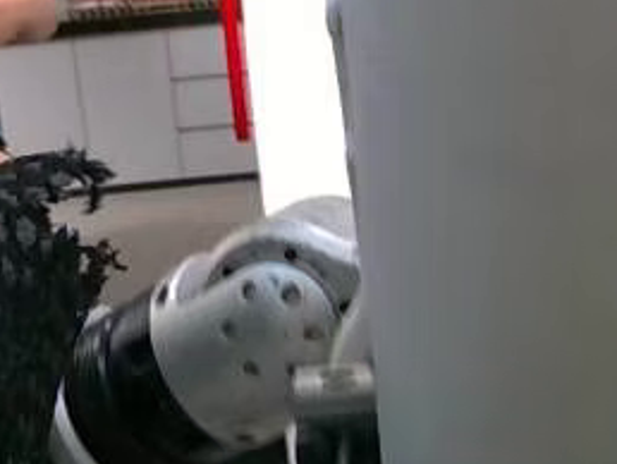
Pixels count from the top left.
Between pixel (x=321, y=292) and pixel (x=240, y=393), what's the distance? In centimetres, please. A rough figure will do.
4 centimetres
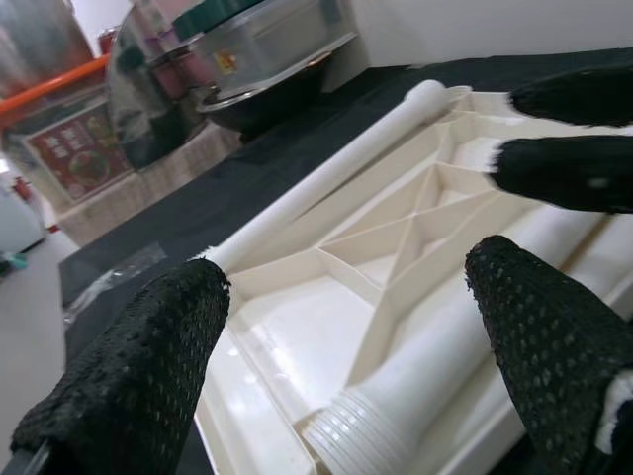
Between pixel (x=312, y=245) and pixel (x=424, y=198), what's the distance? In centimetres, please. A rough figure will do.
13 centimetres
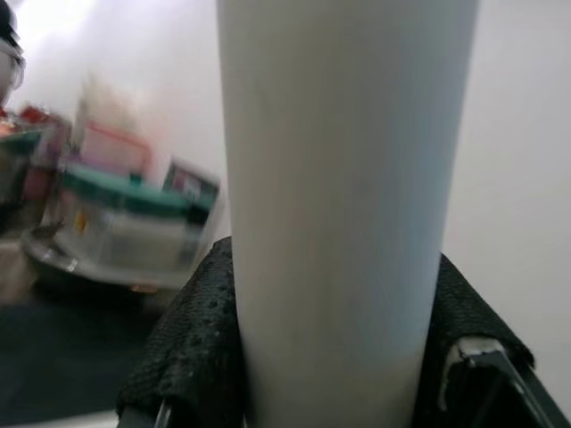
Between pixel (x=326, y=95) and pixel (x=27, y=283), what's the distance? In centimetres, please. A rough figure will do.
96 centimetres
